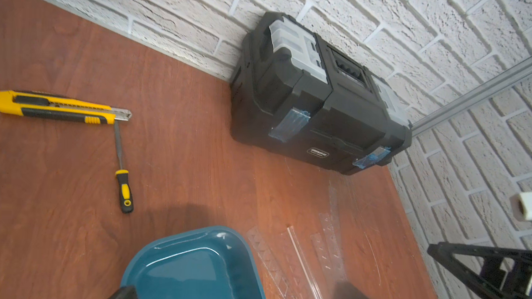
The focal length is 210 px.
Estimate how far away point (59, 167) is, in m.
0.286
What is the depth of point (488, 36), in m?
0.492
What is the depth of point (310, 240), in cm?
44.0
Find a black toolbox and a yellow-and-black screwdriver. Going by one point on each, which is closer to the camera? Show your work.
Black toolbox: at (314, 109), depth: about 37.3 cm
Yellow-and-black screwdriver: at (126, 200), depth: about 29.3 cm
Depths: 29.3 < 37.3
Closer: yellow-and-black screwdriver
